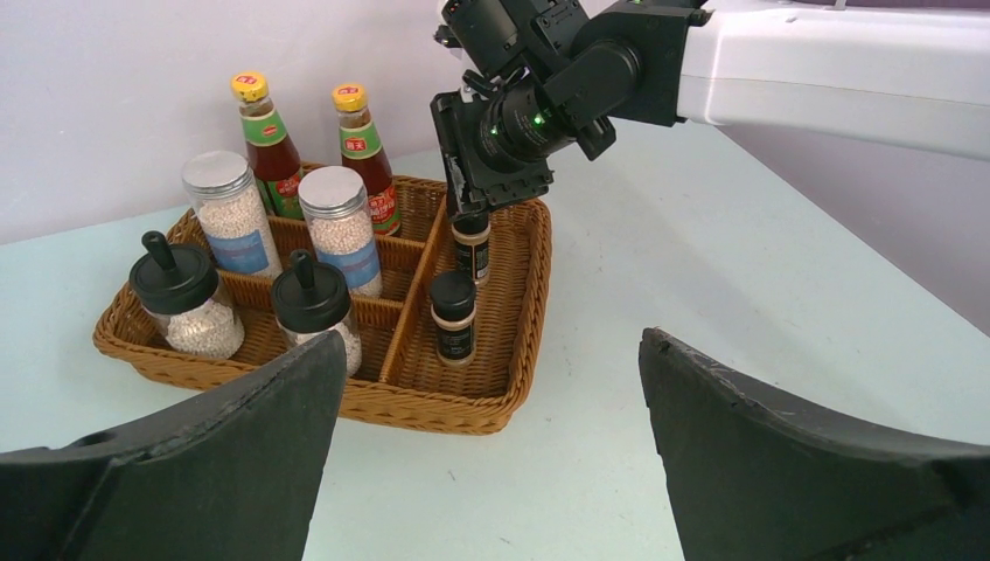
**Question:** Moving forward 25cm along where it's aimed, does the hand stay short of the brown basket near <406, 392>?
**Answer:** no

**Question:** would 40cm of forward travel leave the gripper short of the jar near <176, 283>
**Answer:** no

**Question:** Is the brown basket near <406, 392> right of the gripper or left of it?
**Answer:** left

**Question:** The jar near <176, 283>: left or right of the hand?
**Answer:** left

